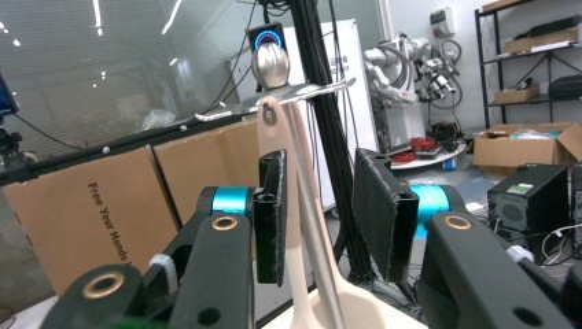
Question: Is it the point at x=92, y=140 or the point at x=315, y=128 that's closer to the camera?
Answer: The point at x=315, y=128

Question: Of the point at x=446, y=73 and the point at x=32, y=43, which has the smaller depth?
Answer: The point at x=32, y=43

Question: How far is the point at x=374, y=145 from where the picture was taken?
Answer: 8.1ft

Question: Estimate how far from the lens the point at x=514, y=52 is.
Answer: 7.8ft

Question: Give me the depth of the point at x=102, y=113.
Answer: 7.0ft

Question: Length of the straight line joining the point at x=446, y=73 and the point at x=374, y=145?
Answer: 3.6ft

